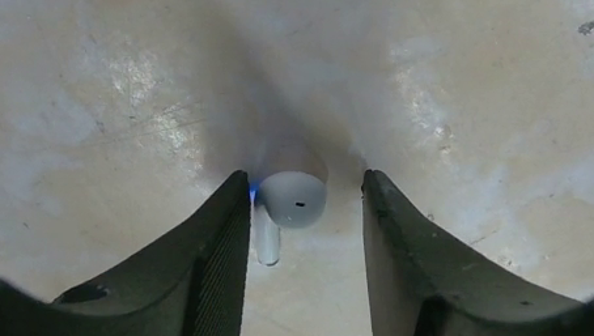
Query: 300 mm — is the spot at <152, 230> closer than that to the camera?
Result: yes
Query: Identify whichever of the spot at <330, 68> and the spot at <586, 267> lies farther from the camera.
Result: spot at <586, 267>
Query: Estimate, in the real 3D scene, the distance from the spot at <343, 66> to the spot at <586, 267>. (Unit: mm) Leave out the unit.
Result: 98
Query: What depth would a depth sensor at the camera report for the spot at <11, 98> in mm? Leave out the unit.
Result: 142
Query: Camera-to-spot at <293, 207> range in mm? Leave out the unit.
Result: 151
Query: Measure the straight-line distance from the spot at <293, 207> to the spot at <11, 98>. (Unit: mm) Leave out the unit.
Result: 77
